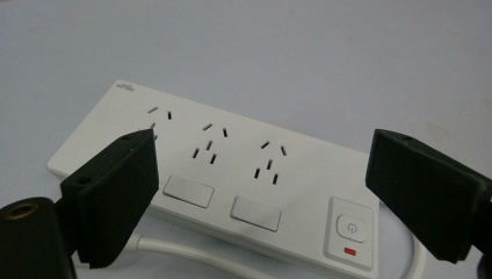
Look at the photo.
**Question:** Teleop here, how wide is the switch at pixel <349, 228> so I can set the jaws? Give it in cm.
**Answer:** 1.1 cm

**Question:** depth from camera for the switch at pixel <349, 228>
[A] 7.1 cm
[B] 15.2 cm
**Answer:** [B]

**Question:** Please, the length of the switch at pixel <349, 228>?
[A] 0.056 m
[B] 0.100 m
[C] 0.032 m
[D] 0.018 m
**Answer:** [D]

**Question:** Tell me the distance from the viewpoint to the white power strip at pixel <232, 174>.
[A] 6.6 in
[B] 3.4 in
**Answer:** [A]

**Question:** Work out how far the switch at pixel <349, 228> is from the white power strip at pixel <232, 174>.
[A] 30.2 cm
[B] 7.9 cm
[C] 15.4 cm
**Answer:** [B]

